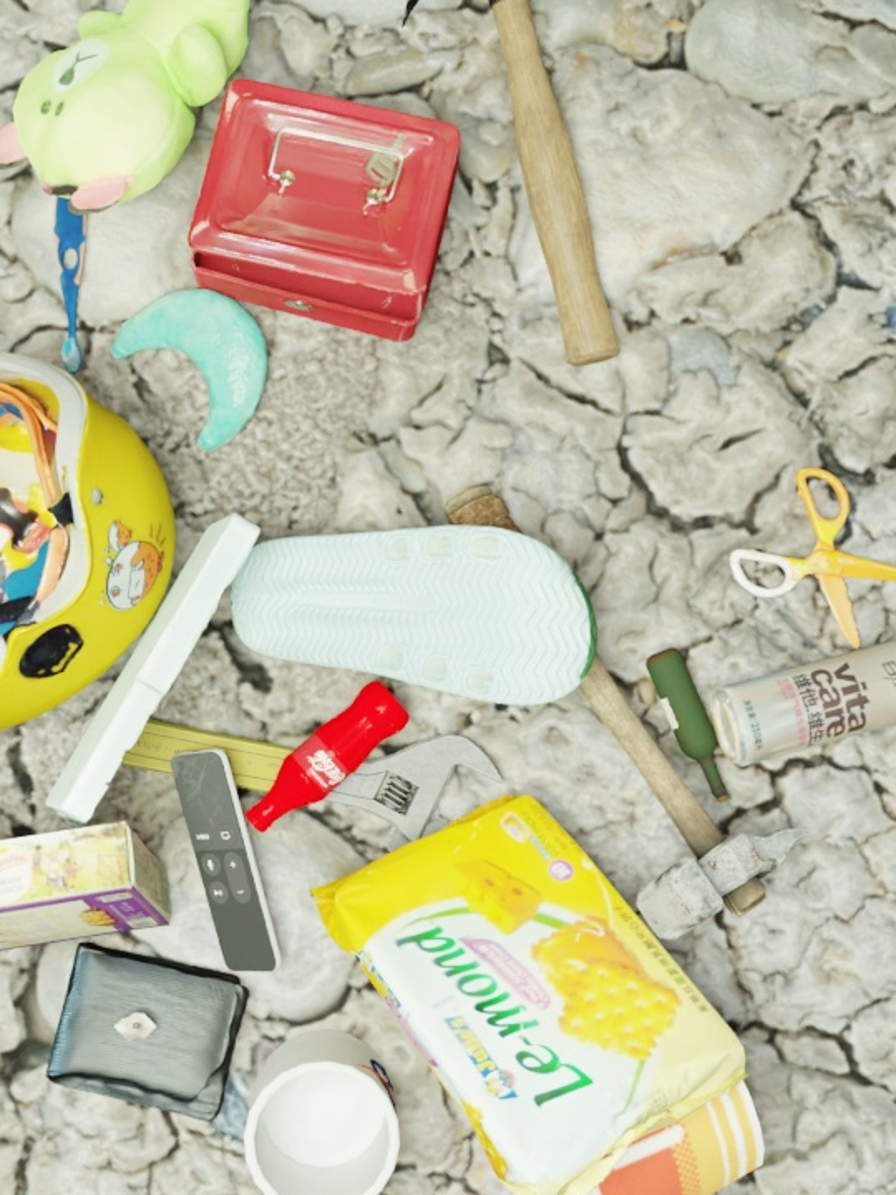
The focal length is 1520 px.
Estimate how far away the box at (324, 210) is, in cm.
98.1
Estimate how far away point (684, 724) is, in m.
0.986
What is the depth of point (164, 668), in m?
0.894
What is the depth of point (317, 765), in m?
0.942
